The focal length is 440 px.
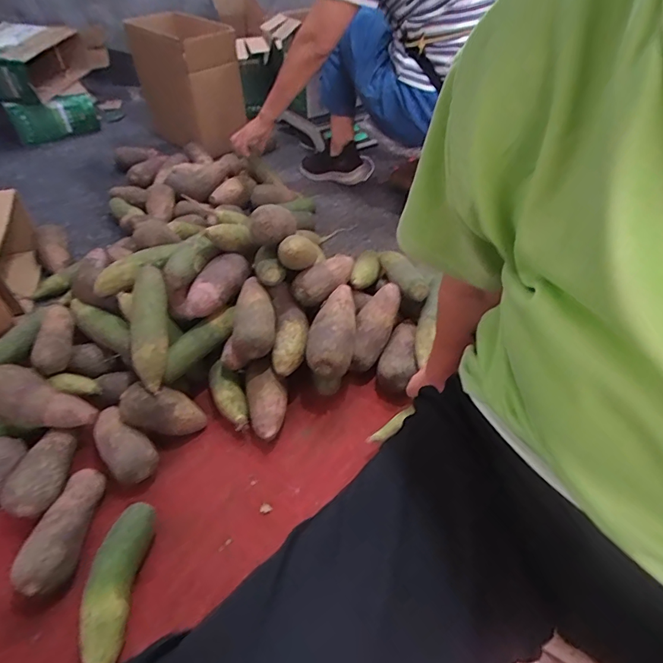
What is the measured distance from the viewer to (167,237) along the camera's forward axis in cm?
95.9

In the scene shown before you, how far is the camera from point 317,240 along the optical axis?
3.774ft

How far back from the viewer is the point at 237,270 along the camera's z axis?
0.809m

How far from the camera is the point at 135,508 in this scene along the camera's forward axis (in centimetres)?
63.1

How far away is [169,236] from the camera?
963mm

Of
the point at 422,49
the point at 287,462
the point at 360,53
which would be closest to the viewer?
the point at 287,462

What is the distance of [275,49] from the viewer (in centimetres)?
169.8

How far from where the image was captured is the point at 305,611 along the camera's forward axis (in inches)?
9.94

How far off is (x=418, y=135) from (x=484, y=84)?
911 millimetres

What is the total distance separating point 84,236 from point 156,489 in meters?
0.812

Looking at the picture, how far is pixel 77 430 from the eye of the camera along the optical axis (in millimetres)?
746

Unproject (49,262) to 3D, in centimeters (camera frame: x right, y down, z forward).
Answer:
(-69.2, -16.8, 108.4)

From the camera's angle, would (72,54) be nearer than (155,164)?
No

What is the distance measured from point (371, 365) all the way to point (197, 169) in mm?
806

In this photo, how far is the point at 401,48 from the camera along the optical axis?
1.020 meters

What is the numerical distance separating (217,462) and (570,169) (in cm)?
66.1

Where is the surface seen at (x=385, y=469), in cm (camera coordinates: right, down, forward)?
(4.3, 11.1, 35.6)

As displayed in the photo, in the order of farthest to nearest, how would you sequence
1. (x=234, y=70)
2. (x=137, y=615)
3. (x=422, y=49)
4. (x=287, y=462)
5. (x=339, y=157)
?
(x=234, y=70) > (x=339, y=157) > (x=422, y=49) > (x=287, y=462) > (x=137, y=615)

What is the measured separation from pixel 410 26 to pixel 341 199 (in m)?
0.475

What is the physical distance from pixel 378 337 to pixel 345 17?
29.32 inches

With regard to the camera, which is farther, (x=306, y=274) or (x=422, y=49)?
(x=422, y=49)

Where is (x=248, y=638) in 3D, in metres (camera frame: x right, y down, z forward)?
(-0.046, 0.171, 0.247)

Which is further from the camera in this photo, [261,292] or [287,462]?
[261,292]
